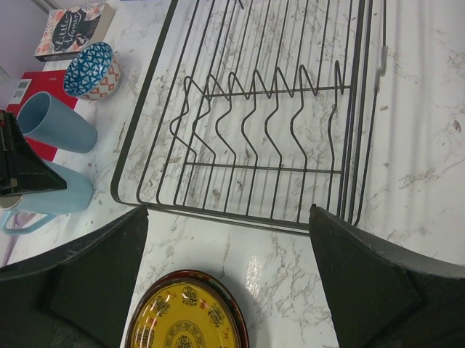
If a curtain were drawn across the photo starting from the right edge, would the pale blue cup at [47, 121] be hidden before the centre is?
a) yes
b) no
b

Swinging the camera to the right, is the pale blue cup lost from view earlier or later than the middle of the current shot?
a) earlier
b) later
a

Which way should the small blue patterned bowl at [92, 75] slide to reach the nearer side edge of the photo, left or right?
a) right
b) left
b

